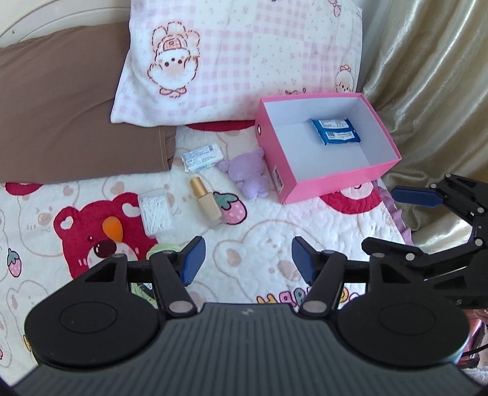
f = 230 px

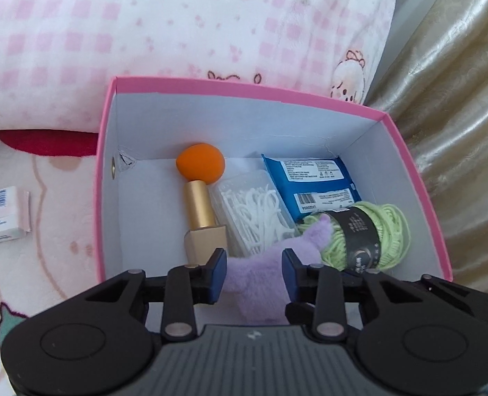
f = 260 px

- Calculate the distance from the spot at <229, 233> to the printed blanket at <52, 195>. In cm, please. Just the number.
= 17.0
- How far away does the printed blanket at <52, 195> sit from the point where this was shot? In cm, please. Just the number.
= 19.2
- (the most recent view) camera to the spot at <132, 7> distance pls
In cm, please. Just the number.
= 15.5
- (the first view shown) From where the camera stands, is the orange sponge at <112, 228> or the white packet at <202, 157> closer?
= orange sponge
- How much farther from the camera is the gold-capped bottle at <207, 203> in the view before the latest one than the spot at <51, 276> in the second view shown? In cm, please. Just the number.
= 26.7
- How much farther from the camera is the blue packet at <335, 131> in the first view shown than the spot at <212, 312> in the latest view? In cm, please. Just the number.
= 33.7
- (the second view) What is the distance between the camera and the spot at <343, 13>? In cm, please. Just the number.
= 24.2
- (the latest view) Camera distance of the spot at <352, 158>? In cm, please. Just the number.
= 31.4
